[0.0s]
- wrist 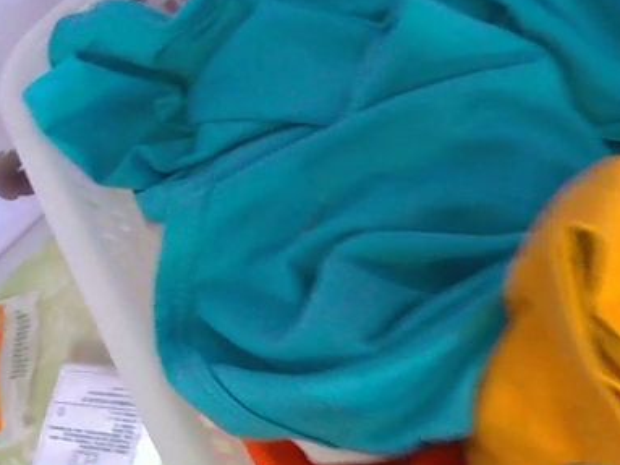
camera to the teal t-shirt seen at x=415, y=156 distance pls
I'd say 21.0cm.
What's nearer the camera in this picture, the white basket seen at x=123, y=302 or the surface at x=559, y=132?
The surface at x=559, y=132, by the look of it.
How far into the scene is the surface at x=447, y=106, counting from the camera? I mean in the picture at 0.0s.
Somewhere near 20.6cm.
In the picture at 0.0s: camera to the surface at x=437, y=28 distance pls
About 21.2cm.
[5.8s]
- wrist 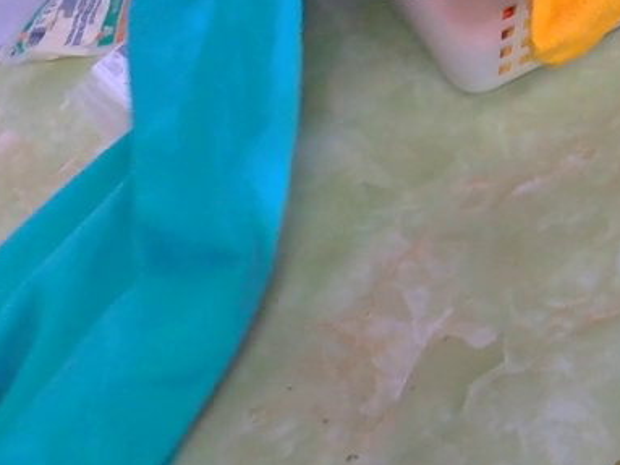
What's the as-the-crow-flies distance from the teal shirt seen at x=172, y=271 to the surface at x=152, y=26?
About 12.4cm, straight-line.
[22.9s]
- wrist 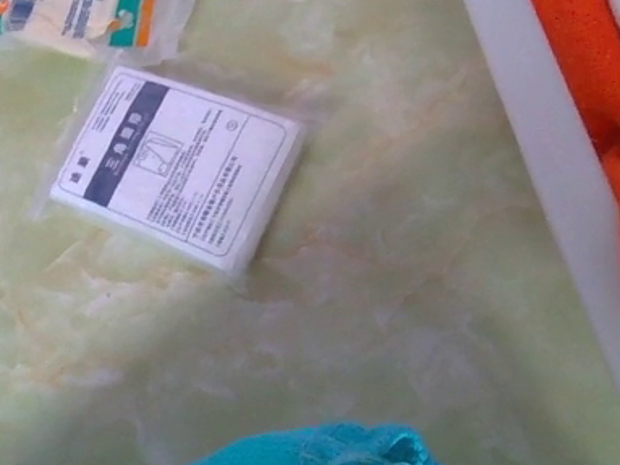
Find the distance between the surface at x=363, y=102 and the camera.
26.9cm, roughly.
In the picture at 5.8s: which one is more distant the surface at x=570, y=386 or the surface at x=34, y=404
It's the surface at x=34, y=404.
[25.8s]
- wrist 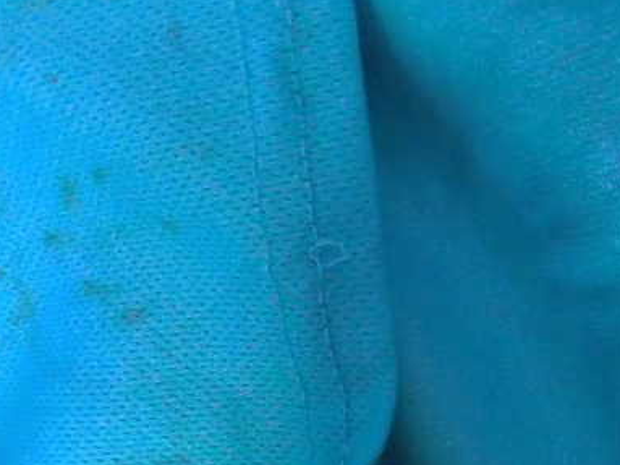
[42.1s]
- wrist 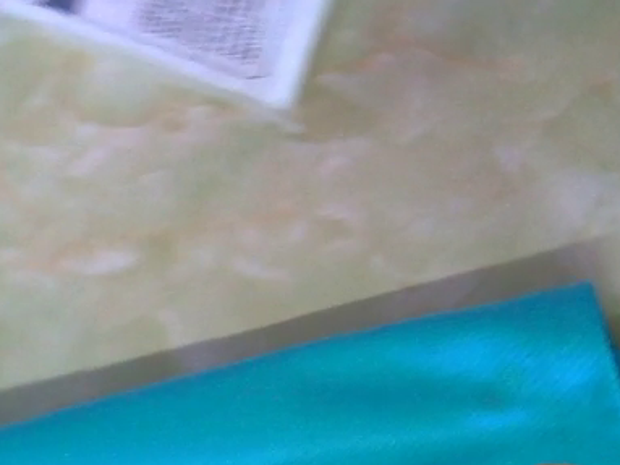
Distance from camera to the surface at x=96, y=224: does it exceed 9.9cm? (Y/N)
Y
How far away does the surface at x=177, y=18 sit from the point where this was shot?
Roughly 16.4cm from the viewpoint.
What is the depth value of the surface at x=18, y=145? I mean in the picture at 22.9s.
That's 32.0cm.
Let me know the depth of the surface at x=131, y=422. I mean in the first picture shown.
I'd say 31.0cm.
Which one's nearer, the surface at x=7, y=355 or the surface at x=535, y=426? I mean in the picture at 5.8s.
Going with the surface at x=535, y=426.
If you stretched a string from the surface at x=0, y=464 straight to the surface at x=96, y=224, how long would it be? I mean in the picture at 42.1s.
Just about 8.4cm.
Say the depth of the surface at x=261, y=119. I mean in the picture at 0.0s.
The surface at x=261, y=119 sits about 26.3cm away.
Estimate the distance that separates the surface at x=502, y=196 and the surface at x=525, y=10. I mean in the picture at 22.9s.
About 10.6cm.
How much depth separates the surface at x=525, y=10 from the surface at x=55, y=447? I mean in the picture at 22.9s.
About 12.1cm.
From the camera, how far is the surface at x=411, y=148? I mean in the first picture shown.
I'd say 21.0cm.
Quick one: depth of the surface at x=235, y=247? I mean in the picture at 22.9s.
24.6cm or so.
